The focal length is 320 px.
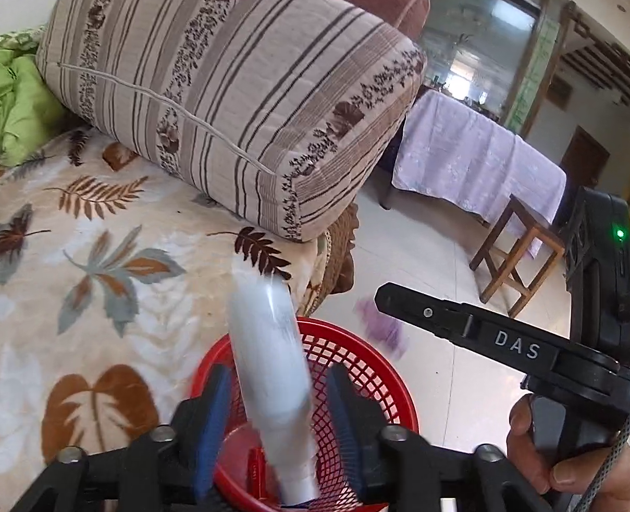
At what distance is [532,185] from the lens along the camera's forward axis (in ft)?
4.77

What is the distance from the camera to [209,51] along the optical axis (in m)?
0.35

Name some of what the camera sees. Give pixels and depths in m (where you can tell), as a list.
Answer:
- blurred white plastic bottle (271, 375): 0.107 m
- big striped quilted cushion (230, 87): 0.357 m
- red plastic mesh basket (385, 395)

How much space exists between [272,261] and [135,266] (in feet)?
0.56

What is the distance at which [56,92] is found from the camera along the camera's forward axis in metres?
0.46

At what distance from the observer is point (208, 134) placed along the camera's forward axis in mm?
395

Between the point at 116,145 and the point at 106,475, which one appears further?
the point at 116,145

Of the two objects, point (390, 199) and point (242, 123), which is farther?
point (390, 199)

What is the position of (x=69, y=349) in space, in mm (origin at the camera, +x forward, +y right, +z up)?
(206, -208, -75)

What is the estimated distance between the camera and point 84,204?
377 mm

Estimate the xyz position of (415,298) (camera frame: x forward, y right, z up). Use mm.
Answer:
(173, 56, -23)

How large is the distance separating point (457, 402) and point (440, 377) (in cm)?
10.1

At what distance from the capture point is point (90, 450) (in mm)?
159

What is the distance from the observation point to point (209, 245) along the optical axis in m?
0.38

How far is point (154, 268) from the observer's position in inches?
12.63

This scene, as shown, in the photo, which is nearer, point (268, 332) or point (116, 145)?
point (268, 332)

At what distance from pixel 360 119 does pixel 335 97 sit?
0.120ft

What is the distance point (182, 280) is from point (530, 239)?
144.8 cm
